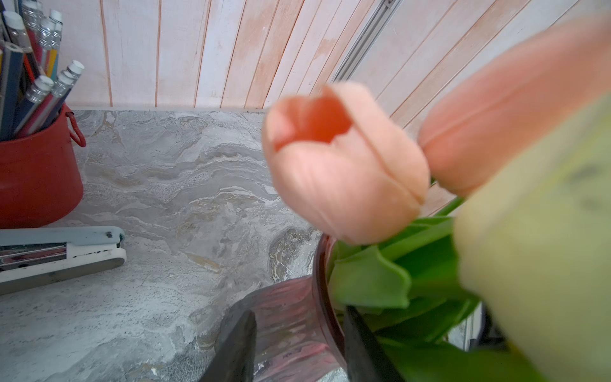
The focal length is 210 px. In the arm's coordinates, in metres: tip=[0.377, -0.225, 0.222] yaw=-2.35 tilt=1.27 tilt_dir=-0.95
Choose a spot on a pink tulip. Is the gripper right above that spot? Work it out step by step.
Pink tulip: pixel (476, 118)
Spot straight below the gripper: (206, 373)
Error right in the picture ≈ 0.000 m
Error up in the picture ≈ 0.018 m
Picture right, in the arm's axes = (cos(yaw), sin(yaw)) = (cos(-2.35), sin(-2.35)) = (-0.703, -0.711)
Picture up, in the arm's axes = (-sin(yaw), cos(yaw)) = (0.711, -0.703)
Move = error right · picture right + error up · picture up = 0.000 · (-0.703, -0.711) + 0.018 · (0.711, -0.703) = (0.013, -0.013) m
New position = tip + move = (0.377, -0.225) + (0.013, -0.013) = (0.390, -0.238) m
Distance to move = √(0.013² + (-0.013)²) = 0.018 m
Lined up (within 0.02 m)? 0.018 < 0.02, so yes
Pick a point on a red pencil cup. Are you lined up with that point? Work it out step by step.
Red pencil cup: pixel (49, 159)
Spot straight below the gripper: (206, 373)
Error right in the picture ≈ -0.190 m
Error up in the picture ≈ 0.126 m
Picture right, in the arm's axes = (cos(yaw), sin(yaw)) = (cos(-2.35), sin(-2.35)) = (-0.703, -0.711)
Picture up, in the arm's axes = (-sin(yaw), cos(yaw)) = (0.711, -0.703)
Move = error right · picture right + error up · picture up = -0.190 · (-0.703, -0.711) + 0.126 · (0.711, -0.703) = (0.223, 0.047) m
New position = tip + move = (0.377, -0.225) + (0.223, 0.047) = (0.600, -0.178) m
Distance to move = √(0.223² + 0.047²) = 0.228 m
Lined up (within 0.02 m)? 0.228 ≥ 0.02, so no
